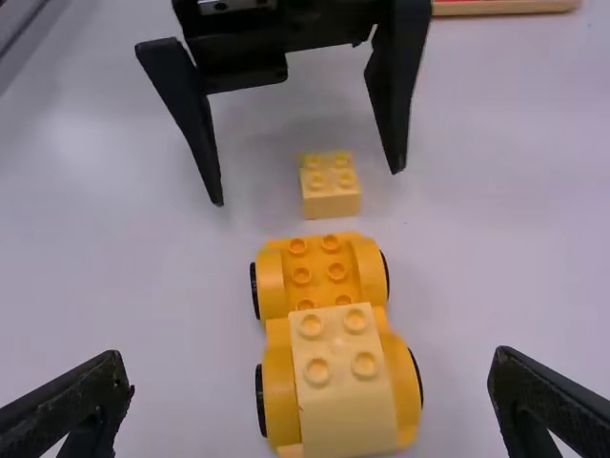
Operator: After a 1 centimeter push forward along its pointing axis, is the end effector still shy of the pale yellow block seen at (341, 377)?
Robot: Yes
